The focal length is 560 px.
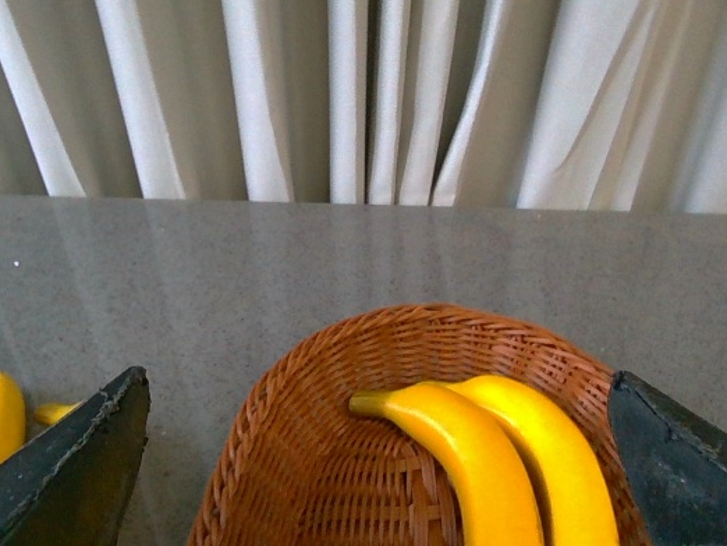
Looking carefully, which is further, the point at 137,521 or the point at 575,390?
the point at 575,390

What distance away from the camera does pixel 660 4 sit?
50.8 cm

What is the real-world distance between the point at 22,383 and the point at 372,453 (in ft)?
0.91

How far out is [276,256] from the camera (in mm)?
576

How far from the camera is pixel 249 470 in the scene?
0.29 metres

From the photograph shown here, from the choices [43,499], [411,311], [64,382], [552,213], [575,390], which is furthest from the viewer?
[552,213]

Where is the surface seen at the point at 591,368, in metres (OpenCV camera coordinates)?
(0.138, 0.058, 0.346)

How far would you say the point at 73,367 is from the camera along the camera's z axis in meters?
0.43

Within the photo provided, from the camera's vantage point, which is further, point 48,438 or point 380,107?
point 380,107

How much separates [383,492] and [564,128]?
0.43 m

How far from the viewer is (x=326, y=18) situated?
1.884 feet

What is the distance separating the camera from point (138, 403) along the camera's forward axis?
9.2 centimetres

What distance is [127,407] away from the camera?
0.09 meters

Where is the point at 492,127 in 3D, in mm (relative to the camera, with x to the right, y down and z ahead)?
(142, -162, 620)

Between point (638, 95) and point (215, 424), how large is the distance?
0.51 meters

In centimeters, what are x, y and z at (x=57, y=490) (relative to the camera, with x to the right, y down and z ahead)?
(-3.9, 2.8, 6.9)

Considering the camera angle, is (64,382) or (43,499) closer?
(43,499)

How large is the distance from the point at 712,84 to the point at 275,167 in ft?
1.56

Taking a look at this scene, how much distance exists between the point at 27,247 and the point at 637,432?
643 mm

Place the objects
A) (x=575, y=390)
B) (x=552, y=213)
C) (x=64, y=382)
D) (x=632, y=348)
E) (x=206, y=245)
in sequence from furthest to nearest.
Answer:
(x=552, y=213), (x=206, y=245), (x=632, y=348), (x=64, y=382), (x=575, y=390)

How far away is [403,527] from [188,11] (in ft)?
1.78

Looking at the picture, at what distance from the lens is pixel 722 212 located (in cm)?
66.2

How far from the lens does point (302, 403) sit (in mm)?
350
